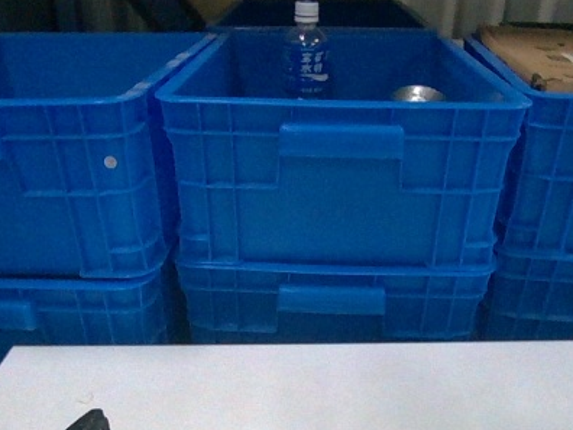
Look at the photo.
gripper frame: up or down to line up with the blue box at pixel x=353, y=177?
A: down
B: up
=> A
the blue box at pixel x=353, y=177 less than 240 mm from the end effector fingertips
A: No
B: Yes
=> A
